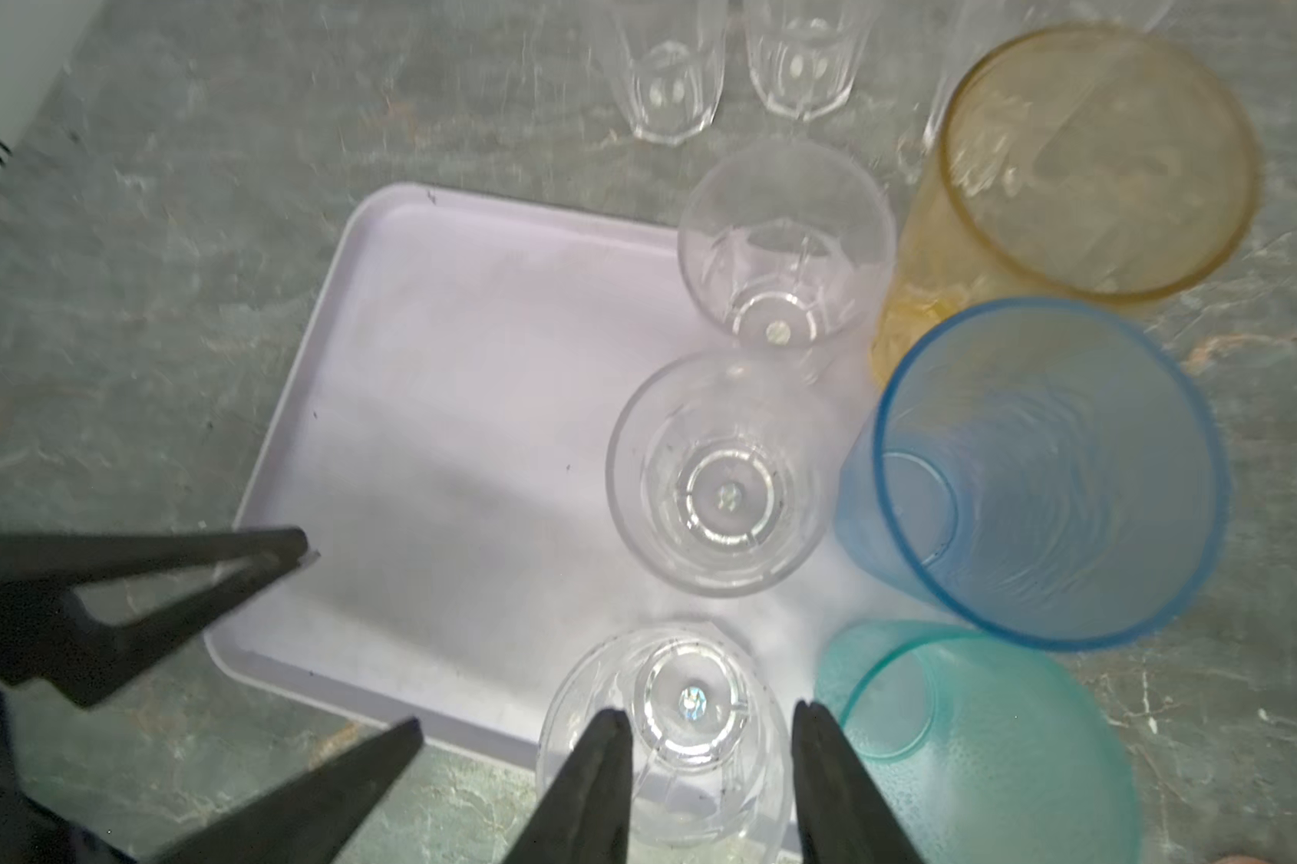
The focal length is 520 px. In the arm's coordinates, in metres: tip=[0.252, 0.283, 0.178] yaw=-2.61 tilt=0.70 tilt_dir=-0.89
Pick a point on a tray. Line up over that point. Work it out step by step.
Tray: pixel (498, 316)
Going straight down, the gripper lands at: (744, 625)
Offset right in the image: about -0.141 m
Offset up in the image: about 0.161 m
Image right, in the arm's axes = (cos(yaw), sin(yaw)) = (cos(-2.61), sin(-2.61)) = (-0.862, -0.507)
Image up, in the arm's axes = (-sin(yaw), cos(yaw)) = (0.507, -0.862)
Move = offset right * image right + offset up * image up = -0.141 * (-0.862, -0.507) + 0.161 * (0.507, -0.862) = (0.203, -0.067) m
Target = tip + move = (0.252, 0.283) + (0.203, -0.067) = (0.455, 0.216) m
Length of the move = sqrt(0.203^2 + (-0.067)^2) = 0.214 m
Already lined up (within 0.02 m)? 0.214 >= 0.02, so no
